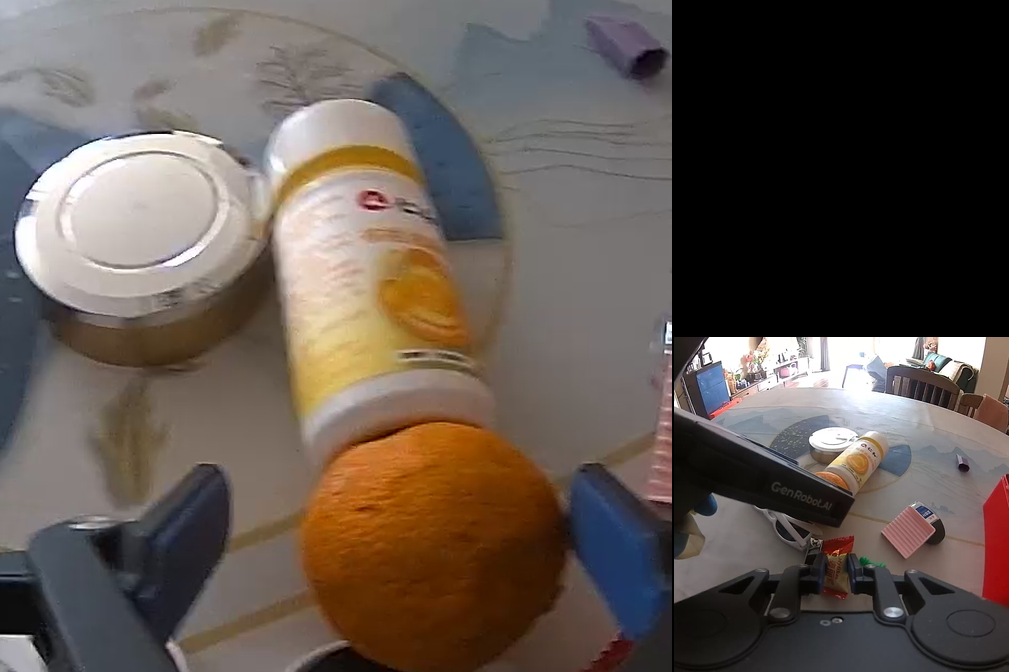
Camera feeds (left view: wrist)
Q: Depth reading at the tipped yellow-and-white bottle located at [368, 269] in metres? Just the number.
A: 0.190
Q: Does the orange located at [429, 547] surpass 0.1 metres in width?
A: no
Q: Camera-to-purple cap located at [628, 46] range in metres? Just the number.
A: 0.323
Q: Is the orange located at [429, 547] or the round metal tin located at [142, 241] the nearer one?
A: orange
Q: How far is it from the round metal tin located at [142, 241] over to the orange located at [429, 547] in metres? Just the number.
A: 0.121
